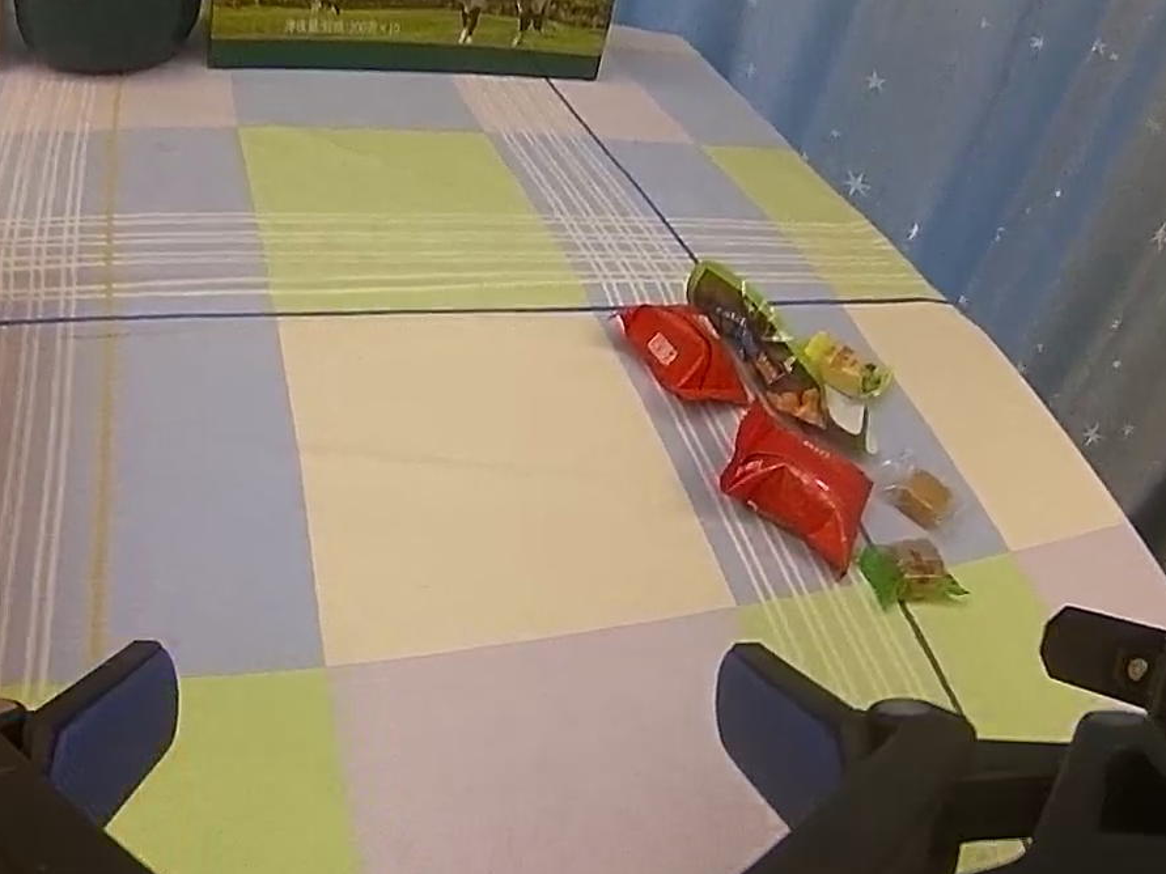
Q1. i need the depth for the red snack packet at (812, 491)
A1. Roughly 34.6 cm from the viewpoint.

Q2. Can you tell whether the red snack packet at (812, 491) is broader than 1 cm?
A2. yes

